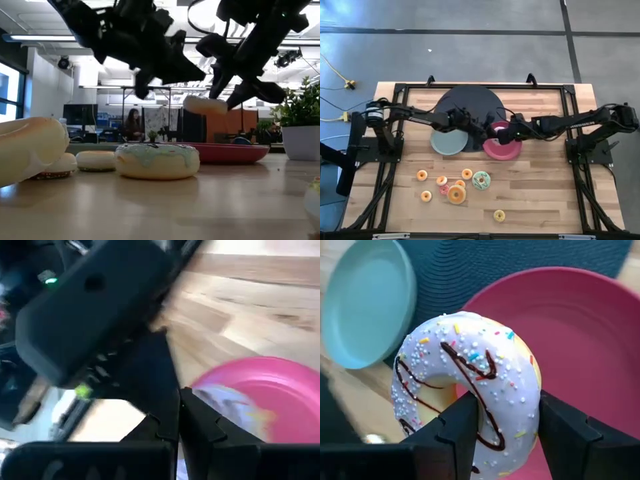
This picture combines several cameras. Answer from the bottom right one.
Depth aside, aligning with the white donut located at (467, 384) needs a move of 1.9 centimetres left and 1.4 centimetres up.
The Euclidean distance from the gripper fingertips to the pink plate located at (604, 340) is 10.8 centimetres.
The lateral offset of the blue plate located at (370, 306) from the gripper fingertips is 18.6 centimetres left.
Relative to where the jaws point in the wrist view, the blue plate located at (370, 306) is 1.9 centimetres up.
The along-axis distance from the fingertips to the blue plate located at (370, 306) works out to 23.6 centimetres.
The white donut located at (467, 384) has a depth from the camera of 9.2 centimetres.
